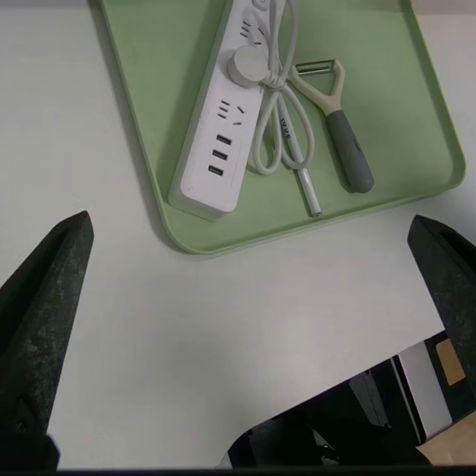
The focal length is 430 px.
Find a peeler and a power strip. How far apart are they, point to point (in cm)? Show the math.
Peeler: at (354, 159), depth ~ 41.0 cm
Power strip: at (203, 194), depth ~ 32.3 cm
Gap in the image plane ~ 14.8 cm
Depth gap = 41.0 - 32.3 = 8.7 cm
Distance = sqrt(gap in the image plane**2 + depth gap**2) = sqrt(14.8**2 + 8.7**2) = 17.2 cm
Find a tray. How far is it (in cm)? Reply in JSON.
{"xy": [362, 32], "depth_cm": 47.9}
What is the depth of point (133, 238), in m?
0.33
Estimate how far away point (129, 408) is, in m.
0.30
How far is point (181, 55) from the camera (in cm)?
37.5
